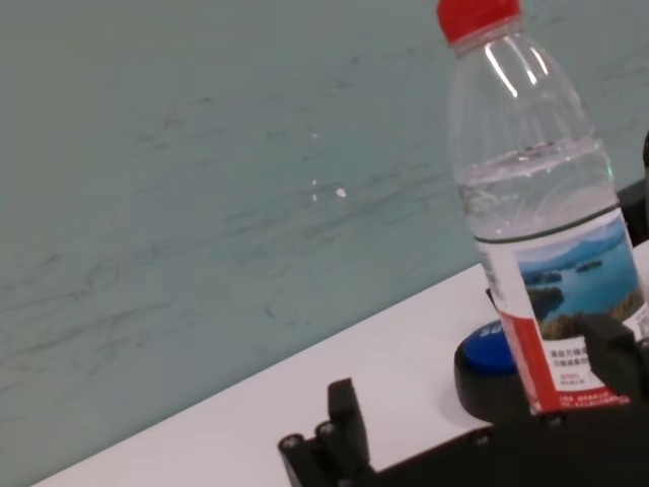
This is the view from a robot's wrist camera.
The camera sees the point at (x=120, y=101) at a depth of 0.493m.
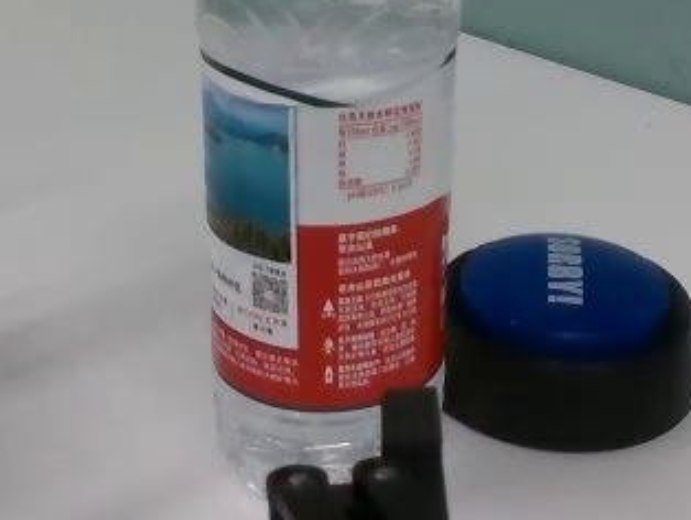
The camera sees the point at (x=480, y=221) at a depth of 0.519m.
